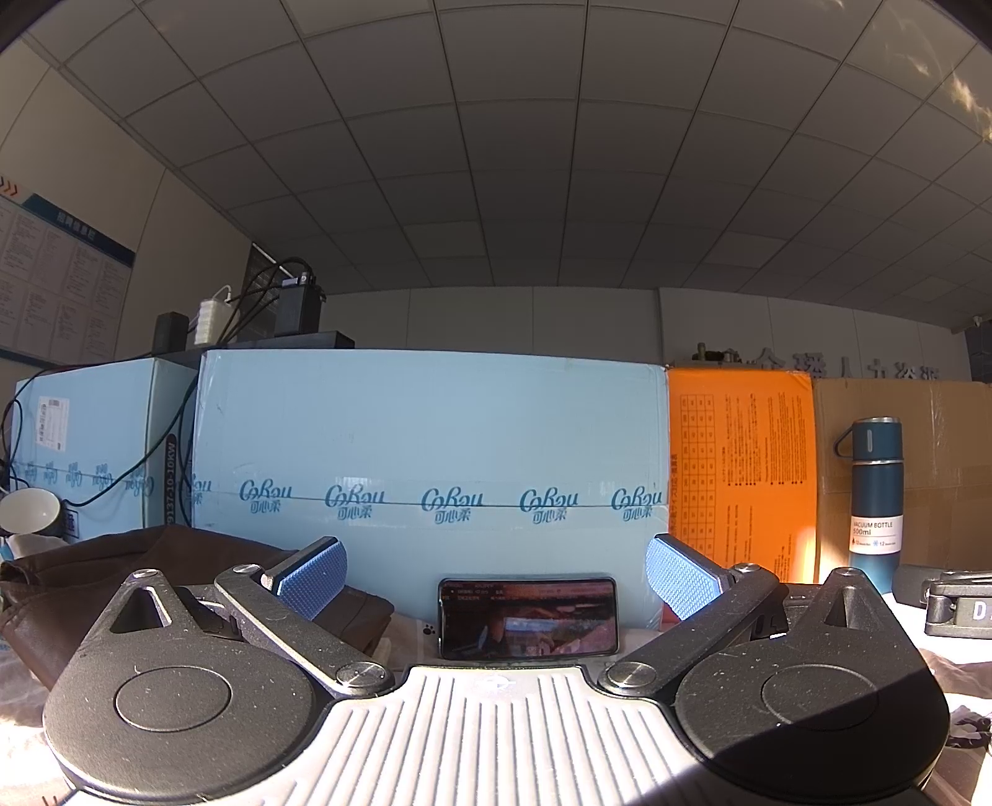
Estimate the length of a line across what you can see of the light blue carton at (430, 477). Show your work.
Actual size ≈ 24.1 cm
Edges: (426, 620), (434, 351)
Size in the image = sqrt((434 - 426)^2 + (620 - 351)^2) = 269 px
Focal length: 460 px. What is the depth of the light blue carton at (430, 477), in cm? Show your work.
Depth = focal length * actual size / size in the image = 460 * 24.1 / 269 = 41.2 cm
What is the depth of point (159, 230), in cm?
207.0
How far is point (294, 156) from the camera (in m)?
2.172
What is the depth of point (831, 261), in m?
2.998
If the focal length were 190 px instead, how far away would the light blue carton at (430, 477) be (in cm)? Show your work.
Depth = focal length * actual size / size in the image = 190 * 24.1 / 269 = 17.0 cm
